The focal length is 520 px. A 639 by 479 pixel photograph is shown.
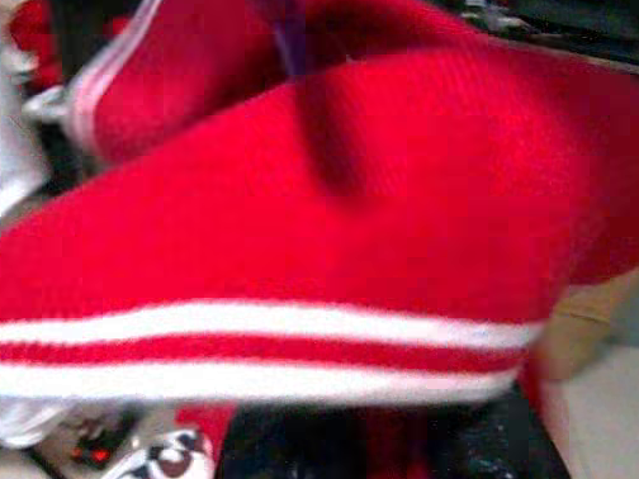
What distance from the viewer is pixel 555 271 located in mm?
58

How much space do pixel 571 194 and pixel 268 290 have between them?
36 mm

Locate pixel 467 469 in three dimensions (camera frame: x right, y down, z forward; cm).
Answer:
(1.7, 2.6, 5.7)

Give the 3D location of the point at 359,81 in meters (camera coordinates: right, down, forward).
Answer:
(0.005, -0.019, 0.061)

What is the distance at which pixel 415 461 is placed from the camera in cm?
6.1

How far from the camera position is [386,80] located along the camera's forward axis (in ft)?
0.199

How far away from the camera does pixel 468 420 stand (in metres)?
0.060

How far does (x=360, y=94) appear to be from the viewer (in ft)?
0.198

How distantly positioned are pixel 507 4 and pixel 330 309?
0.731m

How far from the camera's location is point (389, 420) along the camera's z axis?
6.3 cm

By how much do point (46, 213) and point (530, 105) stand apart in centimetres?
5.8

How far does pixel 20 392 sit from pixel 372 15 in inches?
2.64

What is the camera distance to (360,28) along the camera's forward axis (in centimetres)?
7.6

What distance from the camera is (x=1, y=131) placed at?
422 mm

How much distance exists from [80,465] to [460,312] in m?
0.891

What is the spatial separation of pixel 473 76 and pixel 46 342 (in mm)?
57

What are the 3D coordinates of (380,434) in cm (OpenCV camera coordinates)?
(0.8, 2.4, 6.4)

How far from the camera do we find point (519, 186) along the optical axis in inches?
2.25
